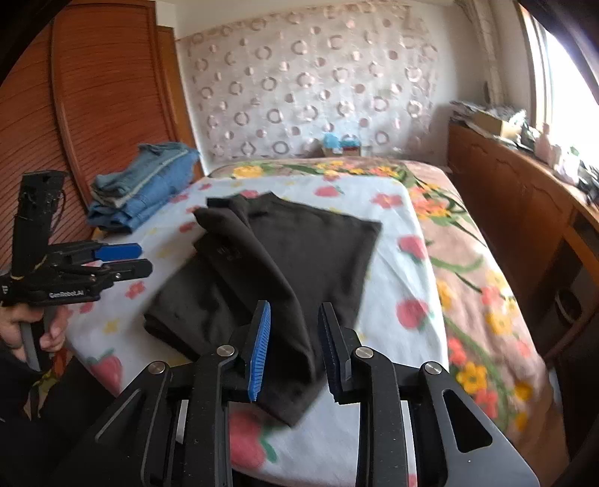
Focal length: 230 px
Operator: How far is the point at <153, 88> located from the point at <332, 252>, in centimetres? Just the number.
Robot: 142.2
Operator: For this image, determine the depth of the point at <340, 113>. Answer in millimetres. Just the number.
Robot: 1742
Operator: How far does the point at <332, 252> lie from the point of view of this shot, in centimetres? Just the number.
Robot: 26.1
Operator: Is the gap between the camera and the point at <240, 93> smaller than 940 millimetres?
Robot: No.
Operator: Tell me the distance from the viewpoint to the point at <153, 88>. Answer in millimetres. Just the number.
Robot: 910
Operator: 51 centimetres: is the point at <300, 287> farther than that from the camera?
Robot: No.
